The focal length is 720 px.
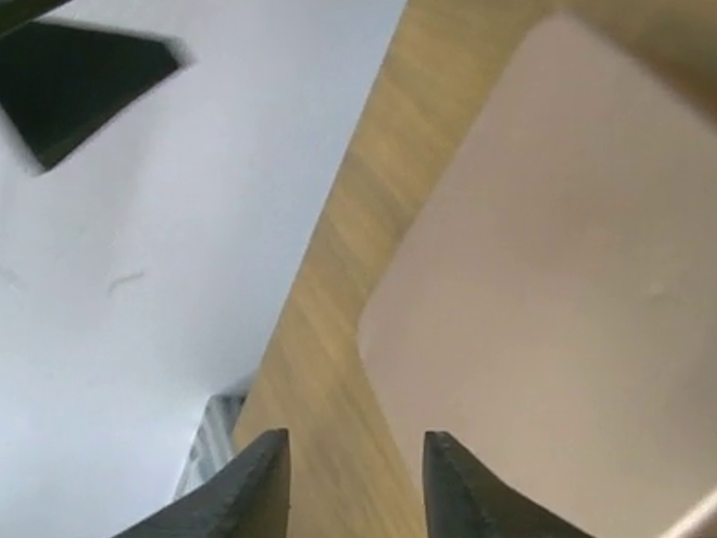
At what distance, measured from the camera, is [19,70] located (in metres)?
0.290

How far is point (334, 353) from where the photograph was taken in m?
0.511

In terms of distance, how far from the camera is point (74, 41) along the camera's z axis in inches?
11.57

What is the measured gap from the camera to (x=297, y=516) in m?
0.531

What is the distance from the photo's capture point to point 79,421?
0.697 meters

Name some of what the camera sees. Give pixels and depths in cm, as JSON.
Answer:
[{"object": "lid", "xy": [644, 346], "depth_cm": 20.5}]

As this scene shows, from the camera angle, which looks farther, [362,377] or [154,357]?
[154,357]

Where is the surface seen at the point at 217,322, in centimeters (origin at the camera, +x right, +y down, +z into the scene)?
(-13.5, 5.2, 68.5)

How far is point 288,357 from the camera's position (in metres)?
0.579

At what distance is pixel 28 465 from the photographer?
0.708 meters

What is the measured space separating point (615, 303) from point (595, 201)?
0.113 ft

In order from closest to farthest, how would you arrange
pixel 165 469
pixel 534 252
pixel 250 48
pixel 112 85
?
pixel 534 252 → pixel 112 85 → pixel 250 48 → pixel 165 469

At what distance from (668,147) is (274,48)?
1.304 feet

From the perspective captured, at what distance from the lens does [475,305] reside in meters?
0.274

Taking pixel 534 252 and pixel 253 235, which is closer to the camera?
pixel 534 252

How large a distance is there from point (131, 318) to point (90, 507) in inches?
10.58

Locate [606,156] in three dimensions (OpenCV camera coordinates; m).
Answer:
(0.077, -0.035, 0.228)

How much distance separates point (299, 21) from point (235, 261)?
8.50 inches
